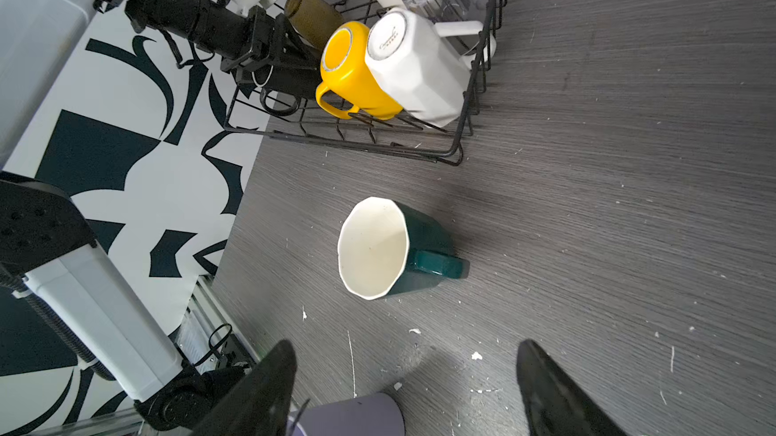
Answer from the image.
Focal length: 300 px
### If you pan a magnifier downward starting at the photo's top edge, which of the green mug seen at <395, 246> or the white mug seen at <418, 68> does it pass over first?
The white mug

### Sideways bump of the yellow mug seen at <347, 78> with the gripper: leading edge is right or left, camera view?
Left

